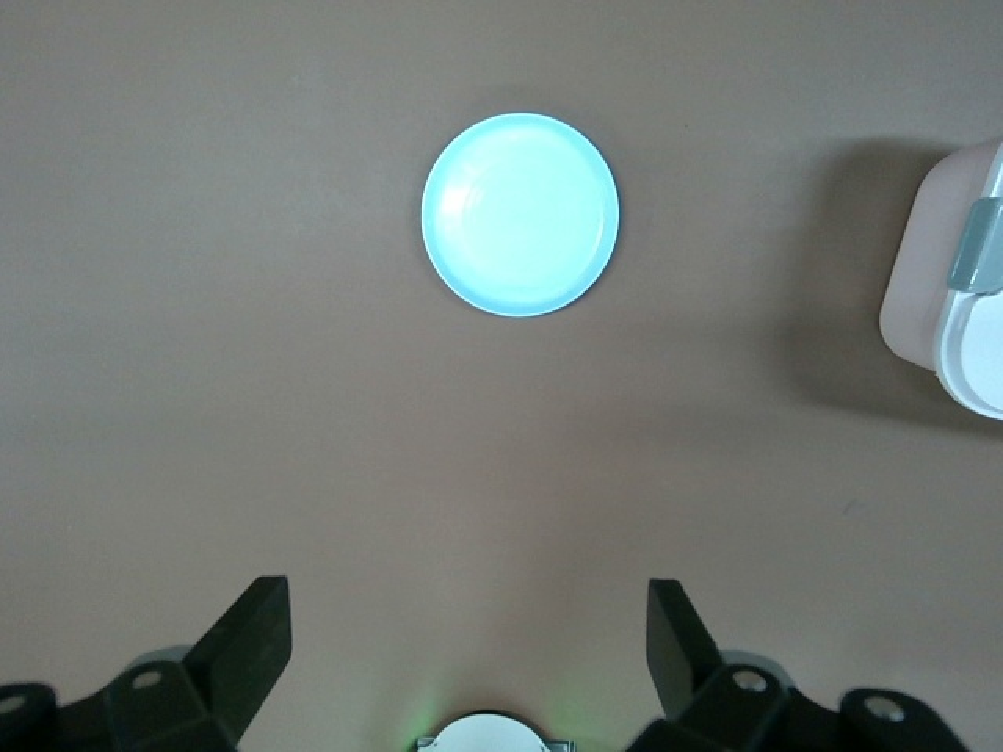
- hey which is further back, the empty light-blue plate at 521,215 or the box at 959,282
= empty light-blue plate
